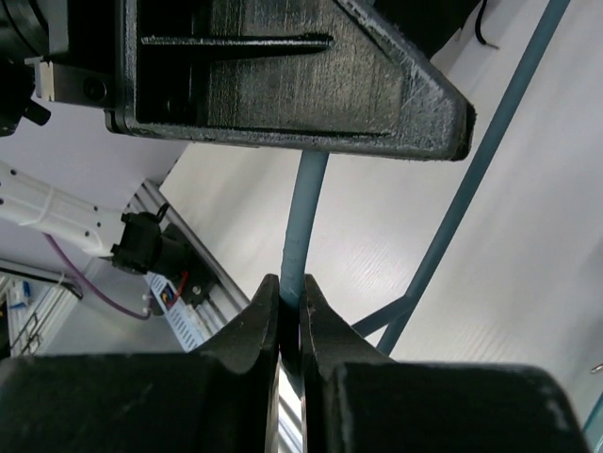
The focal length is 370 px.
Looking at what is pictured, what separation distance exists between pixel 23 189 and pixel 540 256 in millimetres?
549

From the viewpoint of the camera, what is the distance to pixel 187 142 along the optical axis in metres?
0.827

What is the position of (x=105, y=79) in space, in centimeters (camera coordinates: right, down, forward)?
(-5.2, -4.0, 9.7)

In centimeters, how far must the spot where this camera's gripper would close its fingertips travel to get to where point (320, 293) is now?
3.2

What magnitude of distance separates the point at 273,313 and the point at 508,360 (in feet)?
0.991

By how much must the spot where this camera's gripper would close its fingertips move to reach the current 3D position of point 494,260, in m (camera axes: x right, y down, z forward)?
(0.190, 0.010, 0.205)

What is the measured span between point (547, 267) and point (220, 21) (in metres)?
0.346

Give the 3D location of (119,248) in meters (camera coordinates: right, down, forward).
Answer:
(-0.260, 0.027, 0.523)

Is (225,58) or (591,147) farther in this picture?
(591,147)

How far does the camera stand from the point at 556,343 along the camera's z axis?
0.996 feet

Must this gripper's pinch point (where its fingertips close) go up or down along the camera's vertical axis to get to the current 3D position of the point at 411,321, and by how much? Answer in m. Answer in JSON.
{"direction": "down", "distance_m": 0.075}

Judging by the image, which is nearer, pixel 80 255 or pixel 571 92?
pixel 571 92

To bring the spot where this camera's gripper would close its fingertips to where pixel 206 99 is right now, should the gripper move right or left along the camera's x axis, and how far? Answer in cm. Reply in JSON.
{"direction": "left", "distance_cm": 2.2}

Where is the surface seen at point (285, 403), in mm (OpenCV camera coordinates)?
(-18, 204, 433)

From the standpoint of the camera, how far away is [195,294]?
23.35 inches

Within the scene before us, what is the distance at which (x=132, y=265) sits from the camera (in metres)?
0.553

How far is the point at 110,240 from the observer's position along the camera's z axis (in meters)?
0.511

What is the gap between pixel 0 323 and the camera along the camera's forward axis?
1.092 m

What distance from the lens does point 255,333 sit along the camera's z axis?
8.7cm

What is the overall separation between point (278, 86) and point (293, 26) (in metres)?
0.013

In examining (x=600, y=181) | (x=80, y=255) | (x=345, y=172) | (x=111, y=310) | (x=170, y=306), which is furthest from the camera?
(x=80, y=255)

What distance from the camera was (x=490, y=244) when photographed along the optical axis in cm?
36.1

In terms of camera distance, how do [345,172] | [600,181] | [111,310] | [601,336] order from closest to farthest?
[601,336] → [600,181] → [345,172] → [111,310]

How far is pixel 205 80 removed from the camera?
9.8 cm

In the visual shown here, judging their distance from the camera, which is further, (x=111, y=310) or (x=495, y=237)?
(x=111, y=310)
